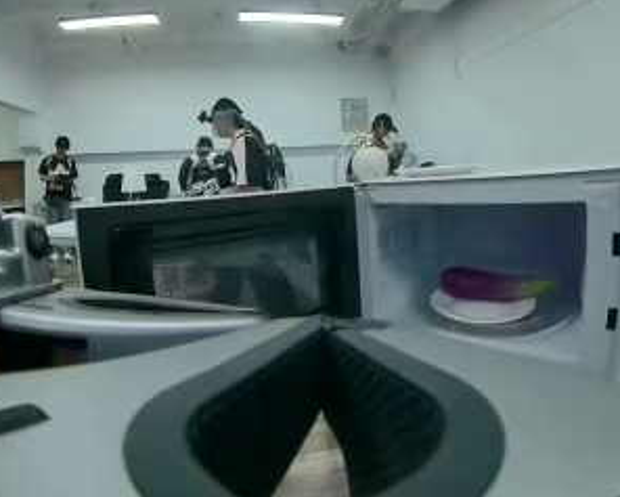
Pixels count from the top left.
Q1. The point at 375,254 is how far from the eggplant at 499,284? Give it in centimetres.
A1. 18.4 cm

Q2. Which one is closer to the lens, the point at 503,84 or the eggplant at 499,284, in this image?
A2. the eggplant at 499,284

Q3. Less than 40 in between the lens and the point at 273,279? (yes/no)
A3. yes

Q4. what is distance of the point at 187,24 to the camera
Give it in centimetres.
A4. 365.5 cm

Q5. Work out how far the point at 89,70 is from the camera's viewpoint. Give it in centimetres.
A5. 372.6 cm

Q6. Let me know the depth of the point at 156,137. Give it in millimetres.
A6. 4123 mm

